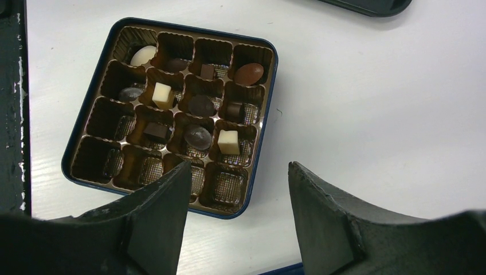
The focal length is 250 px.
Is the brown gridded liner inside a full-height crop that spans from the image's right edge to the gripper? no
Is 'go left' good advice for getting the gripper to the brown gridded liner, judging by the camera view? yes
